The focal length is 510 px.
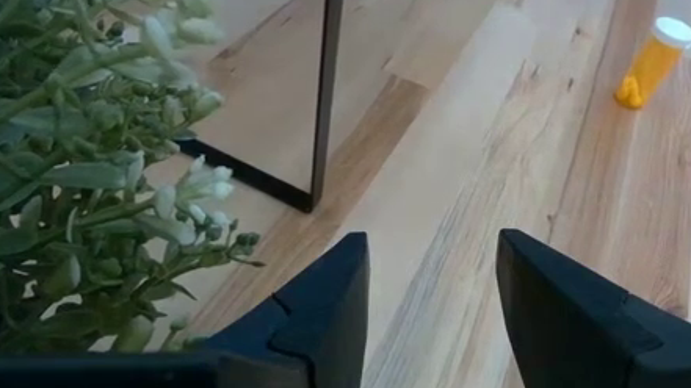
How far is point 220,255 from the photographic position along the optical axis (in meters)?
0.119

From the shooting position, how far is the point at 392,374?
21.4 cm

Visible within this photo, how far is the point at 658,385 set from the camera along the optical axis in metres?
0.051

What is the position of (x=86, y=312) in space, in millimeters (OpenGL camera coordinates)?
(-56, -25, -116)

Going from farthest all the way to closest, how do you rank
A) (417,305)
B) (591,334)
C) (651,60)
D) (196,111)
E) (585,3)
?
(585,3) → (651,60) → (417,305) → (196,111) → (591,334)

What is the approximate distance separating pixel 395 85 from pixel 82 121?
0.825 ft

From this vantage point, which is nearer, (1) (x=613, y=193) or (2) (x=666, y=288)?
(2) (x=666, y=288)

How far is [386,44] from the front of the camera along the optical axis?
35.8cm

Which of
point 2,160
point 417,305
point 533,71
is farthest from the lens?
point 533,71

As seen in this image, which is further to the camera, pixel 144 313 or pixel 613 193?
pixel 613 193

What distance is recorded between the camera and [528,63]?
1.198 ft

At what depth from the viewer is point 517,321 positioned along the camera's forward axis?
3.61 inches

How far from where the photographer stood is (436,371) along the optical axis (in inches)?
8.51

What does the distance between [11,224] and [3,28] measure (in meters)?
0.038

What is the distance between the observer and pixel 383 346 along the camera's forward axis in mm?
221

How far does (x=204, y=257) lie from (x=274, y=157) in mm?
167

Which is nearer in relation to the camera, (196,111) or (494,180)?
(196,111)

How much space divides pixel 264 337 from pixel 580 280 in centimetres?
4.9

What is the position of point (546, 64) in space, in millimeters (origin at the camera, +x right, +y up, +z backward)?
(152, 97, -366)

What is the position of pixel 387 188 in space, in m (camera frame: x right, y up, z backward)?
(0.024, 0.003, -0.276)

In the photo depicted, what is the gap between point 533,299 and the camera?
0.274 feet

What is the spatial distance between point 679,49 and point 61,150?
344 millimetres

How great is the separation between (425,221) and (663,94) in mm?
239
